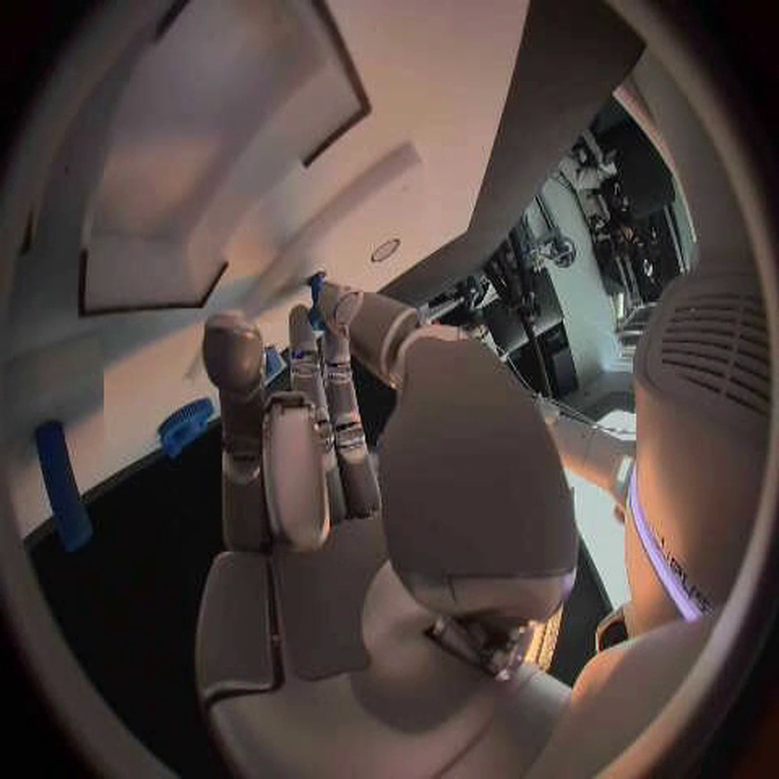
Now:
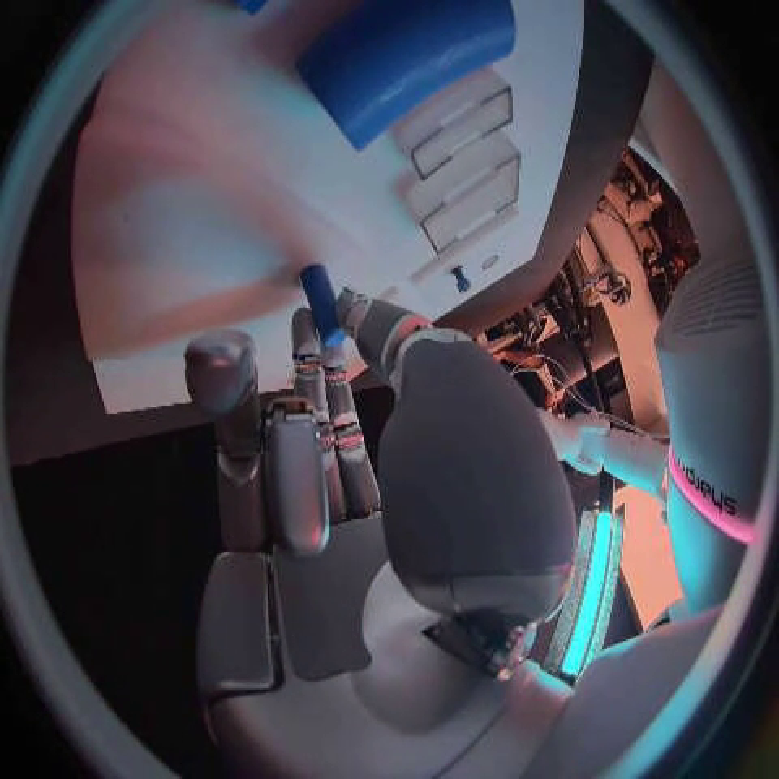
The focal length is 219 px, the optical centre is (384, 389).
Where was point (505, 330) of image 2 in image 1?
[446, 296]
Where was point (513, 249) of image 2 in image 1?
[430, 223]
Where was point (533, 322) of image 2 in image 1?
[475, 288]
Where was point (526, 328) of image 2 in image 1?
[468, 294]
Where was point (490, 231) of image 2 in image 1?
[362, 203]
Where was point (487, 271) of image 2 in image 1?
[390, 259]
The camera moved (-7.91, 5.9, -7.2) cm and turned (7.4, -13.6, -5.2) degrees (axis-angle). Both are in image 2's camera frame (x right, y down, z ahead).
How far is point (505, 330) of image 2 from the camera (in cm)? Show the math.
Same point in image 1: (446, 296)
Lens distortion: too large to triangulate
Estimated depth ~ 147.3 cm
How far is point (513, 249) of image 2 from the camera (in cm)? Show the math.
Same point in image 1: (430, 223)
Lens distortion: too large to triangulate
Estimated depth ~ 22.2 cm
